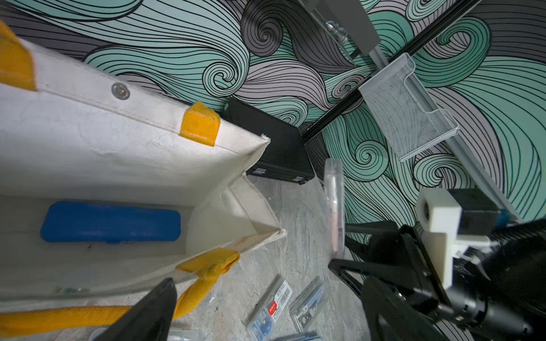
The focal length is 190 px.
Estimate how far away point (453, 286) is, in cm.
19.3
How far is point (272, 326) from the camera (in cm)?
35.9
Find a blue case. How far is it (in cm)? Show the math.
Pixel: (109, 221)
Opposite edges: (110, 204), (110, 243)
Apparent size = 243 - 204 = 39 px
Physical size ≈ 5.1 cm
Depth = focal length × physical size / apparent size = 190 × 5.1 / 39 = 24.8 cm
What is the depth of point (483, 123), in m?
0.51
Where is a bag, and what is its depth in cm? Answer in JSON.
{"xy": [118, 141], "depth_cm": 18.2}
